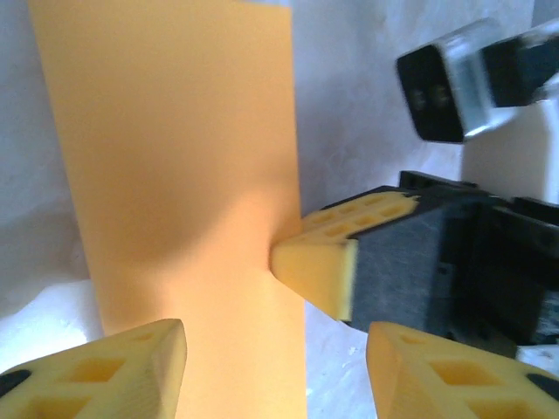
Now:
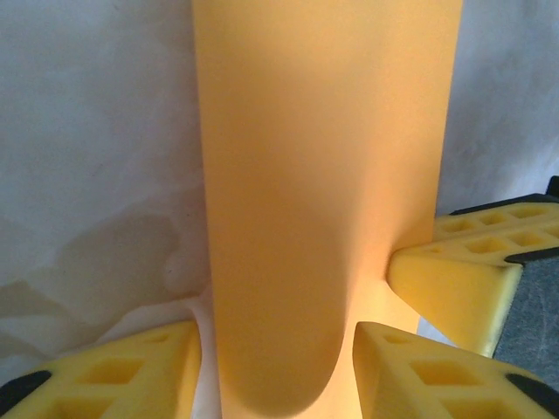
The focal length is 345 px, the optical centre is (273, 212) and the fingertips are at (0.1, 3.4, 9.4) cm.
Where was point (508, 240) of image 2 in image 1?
[353, 223]
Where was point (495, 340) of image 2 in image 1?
[350, 302]
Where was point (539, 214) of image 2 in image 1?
[379, 200]
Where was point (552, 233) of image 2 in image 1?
[383, 214]
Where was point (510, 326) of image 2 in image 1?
[358, 289]
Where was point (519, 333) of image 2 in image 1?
[365, 293]
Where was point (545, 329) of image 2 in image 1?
[382, 287]
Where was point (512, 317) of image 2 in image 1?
[358, 282]
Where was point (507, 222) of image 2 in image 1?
[357, 209]
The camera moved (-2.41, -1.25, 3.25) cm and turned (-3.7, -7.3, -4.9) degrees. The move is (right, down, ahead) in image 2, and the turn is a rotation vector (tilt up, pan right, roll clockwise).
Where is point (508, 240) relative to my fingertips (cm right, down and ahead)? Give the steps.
Same point in image 1: (353, 223)
Lens distortion: small
Without the rotation = (353, 223) rotated by (3.7, 7.3, 4.9) degrees = (401, 210)
Parallax in x = 401 - 508 = -107 px
Pixels from centre = 401 - 273 = 128 px
Depth = (focal length * move right - pixels from centre * move ahead) / parallax = (345 * (-2.41) - 128 * 3.25) / (-107) = (-831.45 - 416) / (-107) = -1247.45 / (-107) = 11.7 cm
Right of the camera = (x - centre x) * depth / focal length = (508 - 273) * 11.7 / 345 = 8.0 cm
Down from the camera = (y - centre y) * depth / focal length = (240 - 212) * 11.7 / 345 = 0.9 cm
From the fingertips = (right, down, depth) - fingertips = (8.0, 0.9, 11.7) - (0.1, 3.4, 9.4) = (7.9, -2.5, 2.3) cm
Between the fingers? no
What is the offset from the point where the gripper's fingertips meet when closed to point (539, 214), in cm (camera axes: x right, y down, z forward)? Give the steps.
Same point in image 1: (379, 200)
Lens distortion: small
Without the rotation = (379, 200) rotated by (3.7, 7.3, 4.9) degrees = (431, 188)
Parallax in x = 431 - 539 = -108 px
Pixels from centre = 431 - 273 = 158 px
Depth = (focal length * move right - pixels from centre * move ahead) / parallax = (345 * (-2.41) - 158 * 3.25) / (-108) = (-831.45 - 513.5) / (-108) = -1344.95 / (-108) = 12.5 cm
Right of the camera = (x - centre x) * depth / focal length = (539 - 273) * 12.5 / 345 = 9.6 cm
Down from the camera = (y - centre y) * depth / focal length = (214 - 212) * 12.5 / 345 = 0.1 cm
From the fingertips = (right, down, depth) - fingertips = (9.6, 0.1, 12.5) - (0.1, 3.4, 9.4) = (9.5, -3.3, 3.1) cm
Between the fingers? no
